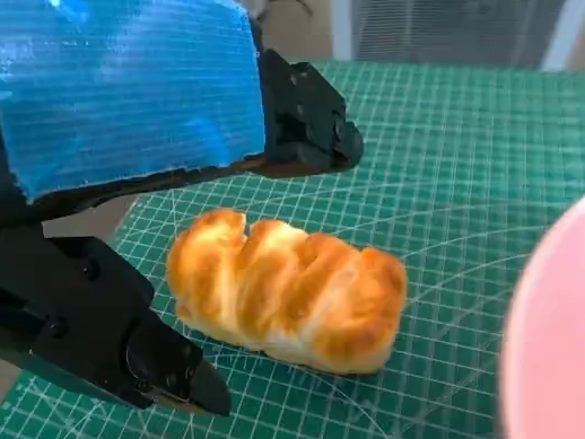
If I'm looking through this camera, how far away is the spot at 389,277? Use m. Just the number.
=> 0.188
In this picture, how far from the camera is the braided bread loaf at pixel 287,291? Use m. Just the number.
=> 0.184
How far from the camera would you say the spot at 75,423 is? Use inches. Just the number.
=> 7.8
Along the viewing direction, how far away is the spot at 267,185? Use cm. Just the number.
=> 28.8
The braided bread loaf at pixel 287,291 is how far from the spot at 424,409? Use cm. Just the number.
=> 7.7
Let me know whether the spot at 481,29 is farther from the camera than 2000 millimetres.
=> no
